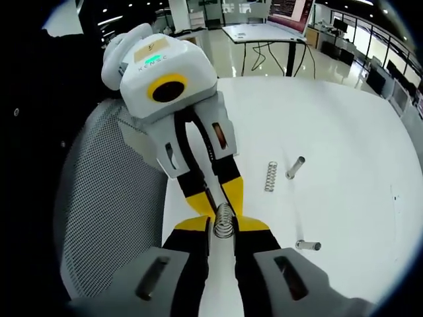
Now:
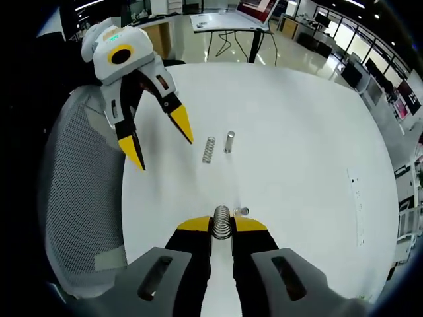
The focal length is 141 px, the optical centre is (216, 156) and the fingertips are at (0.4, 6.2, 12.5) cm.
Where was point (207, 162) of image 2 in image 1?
[269, 190]
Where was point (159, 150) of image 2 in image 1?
[211, 175]
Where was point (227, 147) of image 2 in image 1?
[290, 173]
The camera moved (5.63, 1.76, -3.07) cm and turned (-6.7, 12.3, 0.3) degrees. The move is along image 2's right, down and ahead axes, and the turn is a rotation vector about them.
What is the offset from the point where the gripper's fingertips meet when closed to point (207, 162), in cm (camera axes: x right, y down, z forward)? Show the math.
Same point in image 1: (269, 190)
Lens distortion: too large to triangulate
Depth by eye ~ 27.0 cm
Right of the camera ~ -1.9 cm
Down from the camera ~ 1.1 cm
Offset = (right, down, depth) - fingertips = (-1.9, 1.1, 27.0) - (0.4, 6.2, 12.5) = (-2.3, -5.1, 14.5) cm
Would closing now pinch that exact spot? no
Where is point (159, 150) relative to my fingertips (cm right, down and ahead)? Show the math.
Same point in image 1: (211, 175)
Lens distortion: too large to triangulate
Depth by eye ~ 27.6 cm
Right of the camera ~ -11.9 cm
Down from the camera ~ -1.2 cm
Offset = (right, down, depth) - fingertips = (-11.9, -1.2, 27.6) - (0.4, 6.2, 12.5) = (-12.3, -7.4, 15.1) cm
Would closing now pinch that exact spot? no
